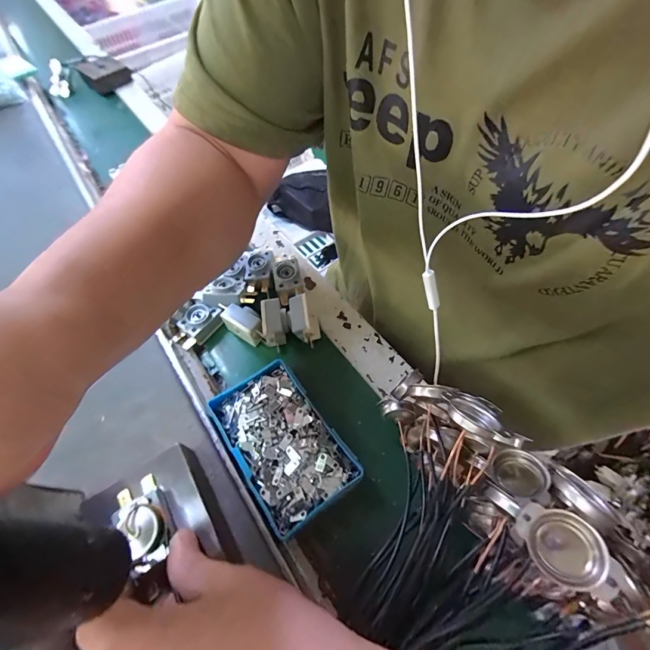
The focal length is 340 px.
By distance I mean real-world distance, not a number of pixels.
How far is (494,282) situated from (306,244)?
0.50 m

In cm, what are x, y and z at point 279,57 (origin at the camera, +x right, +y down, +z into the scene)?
(-2.8, -16.3, 20.8)

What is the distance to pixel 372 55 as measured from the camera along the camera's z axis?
0.20 meters

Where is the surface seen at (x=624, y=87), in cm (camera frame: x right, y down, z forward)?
(11.4, -9.0, 13.0)

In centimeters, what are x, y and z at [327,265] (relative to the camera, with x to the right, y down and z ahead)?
(0.5, -11.3, 64.3)

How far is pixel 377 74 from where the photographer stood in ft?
0.67

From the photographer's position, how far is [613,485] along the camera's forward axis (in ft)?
2.10

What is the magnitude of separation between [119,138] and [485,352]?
2.083ft

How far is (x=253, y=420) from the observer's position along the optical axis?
0.26m

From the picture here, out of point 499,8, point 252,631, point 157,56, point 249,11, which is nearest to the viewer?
point 252,631

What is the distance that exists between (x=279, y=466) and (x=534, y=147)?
0.25 m

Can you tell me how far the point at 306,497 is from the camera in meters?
0.23

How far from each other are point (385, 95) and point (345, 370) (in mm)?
219

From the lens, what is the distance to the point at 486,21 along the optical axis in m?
0.15

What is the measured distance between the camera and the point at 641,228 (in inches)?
5.55

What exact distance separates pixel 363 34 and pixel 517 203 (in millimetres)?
128

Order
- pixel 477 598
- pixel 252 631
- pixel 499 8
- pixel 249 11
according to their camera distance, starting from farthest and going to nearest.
pixel 249 11 > pixel 477 598 > pixel 499 8 > pixel 252 631

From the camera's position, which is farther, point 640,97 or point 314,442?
point 314,442

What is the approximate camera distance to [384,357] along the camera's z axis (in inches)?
12.12

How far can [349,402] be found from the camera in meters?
0.31

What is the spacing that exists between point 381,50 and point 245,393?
0.812ft

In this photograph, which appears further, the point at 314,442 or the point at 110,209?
the point at 314,442
